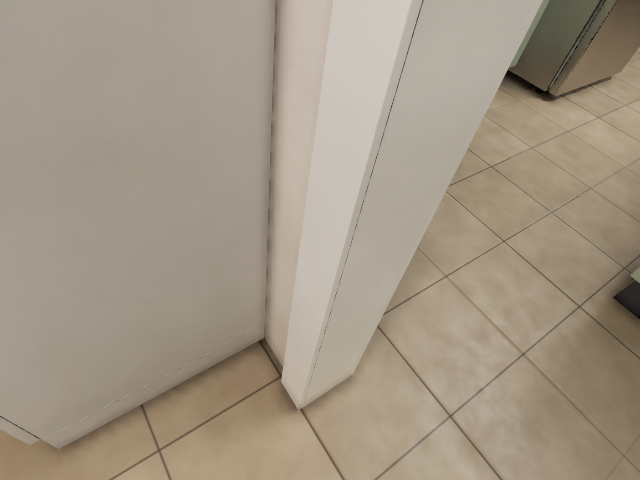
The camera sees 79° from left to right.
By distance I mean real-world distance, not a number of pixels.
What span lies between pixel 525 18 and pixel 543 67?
207.7 cm

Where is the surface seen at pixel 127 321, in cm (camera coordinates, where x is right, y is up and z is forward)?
(-31.6, -13.4, 63.4)

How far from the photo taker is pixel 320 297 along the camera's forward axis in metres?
0.545

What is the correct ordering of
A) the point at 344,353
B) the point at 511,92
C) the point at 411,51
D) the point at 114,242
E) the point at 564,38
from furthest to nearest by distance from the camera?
1. the point at 511,92
2. the point at 564,38
3. the point at 344,353
4. the point at 114,242
5. the point at 411,51

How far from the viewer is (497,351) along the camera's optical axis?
1069 mm

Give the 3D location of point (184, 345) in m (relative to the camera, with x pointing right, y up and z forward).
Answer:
(-0.279, -0.217, 0.797)

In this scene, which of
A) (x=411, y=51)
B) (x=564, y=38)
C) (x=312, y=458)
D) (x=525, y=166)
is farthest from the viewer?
(x=564, y=38)

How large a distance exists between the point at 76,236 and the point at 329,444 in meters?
0.688

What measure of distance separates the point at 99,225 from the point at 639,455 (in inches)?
49.75

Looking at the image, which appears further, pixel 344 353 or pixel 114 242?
pixel 344 353

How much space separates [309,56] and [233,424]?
2.583ft

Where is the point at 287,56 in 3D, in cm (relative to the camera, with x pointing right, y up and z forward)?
(-3.6, 20.3, 42.7)

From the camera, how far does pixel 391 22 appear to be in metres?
0.265

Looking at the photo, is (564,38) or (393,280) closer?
(393,280)

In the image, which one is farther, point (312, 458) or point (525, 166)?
point (525, 166)

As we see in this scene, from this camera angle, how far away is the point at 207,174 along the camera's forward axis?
0.515 metres

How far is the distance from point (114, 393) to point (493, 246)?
1.182 metres

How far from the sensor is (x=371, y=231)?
45.2 cm

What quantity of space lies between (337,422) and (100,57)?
840 millimetres

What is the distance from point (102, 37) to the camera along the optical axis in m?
0.338

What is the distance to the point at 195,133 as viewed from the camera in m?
0.460

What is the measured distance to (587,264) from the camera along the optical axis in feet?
4.355

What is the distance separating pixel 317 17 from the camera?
14.21 inches
